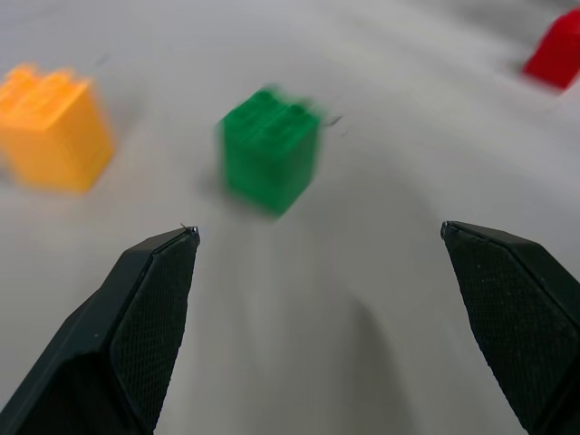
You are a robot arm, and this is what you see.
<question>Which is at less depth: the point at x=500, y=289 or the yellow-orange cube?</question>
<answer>The point at x=500, y=289.</answer>
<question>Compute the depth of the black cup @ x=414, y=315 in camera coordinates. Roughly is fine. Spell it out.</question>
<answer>Not in this picture.</answer>
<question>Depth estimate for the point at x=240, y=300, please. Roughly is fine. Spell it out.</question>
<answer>Thirteen centimetres.</answer>
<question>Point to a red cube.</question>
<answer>x=555, y=51</answer>
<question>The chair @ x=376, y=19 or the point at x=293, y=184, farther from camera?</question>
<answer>Chair not found.</answer>
